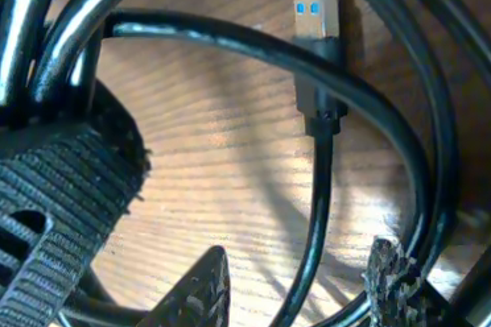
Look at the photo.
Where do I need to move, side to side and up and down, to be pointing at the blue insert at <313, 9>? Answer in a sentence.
The move is 0.005 meters to the right and 0.057 meters up.

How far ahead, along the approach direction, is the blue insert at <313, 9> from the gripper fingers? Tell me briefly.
Approx. 0.021 meters.

